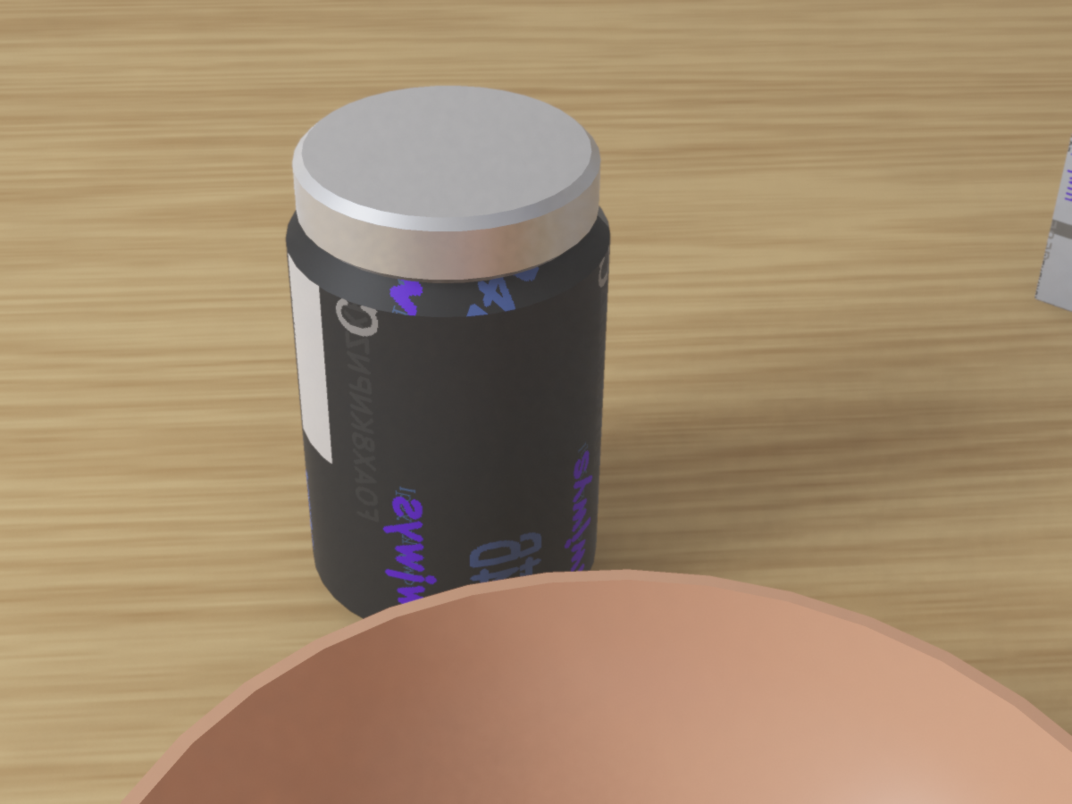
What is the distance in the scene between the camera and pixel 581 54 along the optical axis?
66.3 centimetres

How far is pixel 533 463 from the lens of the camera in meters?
0.353

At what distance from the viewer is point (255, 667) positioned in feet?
1.233

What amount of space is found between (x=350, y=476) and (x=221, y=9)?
398 mm

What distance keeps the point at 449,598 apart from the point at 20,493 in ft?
0.544

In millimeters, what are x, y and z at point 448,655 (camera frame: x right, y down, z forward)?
(-17, 49, 314)

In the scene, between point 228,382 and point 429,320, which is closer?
point 429,320

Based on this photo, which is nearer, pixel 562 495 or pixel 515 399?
pixel 515 399

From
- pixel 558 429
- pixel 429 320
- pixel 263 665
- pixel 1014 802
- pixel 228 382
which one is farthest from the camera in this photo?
pixel 228 382

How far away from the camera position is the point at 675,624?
319 mm

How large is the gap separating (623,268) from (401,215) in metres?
0.215

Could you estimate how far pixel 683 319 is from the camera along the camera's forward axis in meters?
0.500

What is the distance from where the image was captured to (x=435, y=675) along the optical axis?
1.030ft

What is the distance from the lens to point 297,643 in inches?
15.05

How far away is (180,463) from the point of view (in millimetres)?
438

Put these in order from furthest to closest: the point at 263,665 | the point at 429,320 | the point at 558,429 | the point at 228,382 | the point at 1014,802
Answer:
the point at 228,382 → the point at 263,665 → the point at 558,429 → the point at 429,320 → the point at 1014,802

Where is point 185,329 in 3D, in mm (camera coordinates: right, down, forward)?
(-107, -22, 492)

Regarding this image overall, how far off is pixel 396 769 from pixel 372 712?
1.2cm

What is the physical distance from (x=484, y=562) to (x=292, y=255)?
0.081 meters

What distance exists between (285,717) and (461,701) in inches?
1.45

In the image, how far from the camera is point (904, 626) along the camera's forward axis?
0.390 m

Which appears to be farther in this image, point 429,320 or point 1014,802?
point 429,320

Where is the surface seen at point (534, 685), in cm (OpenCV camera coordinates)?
(0.0, 5.6, 32.0)
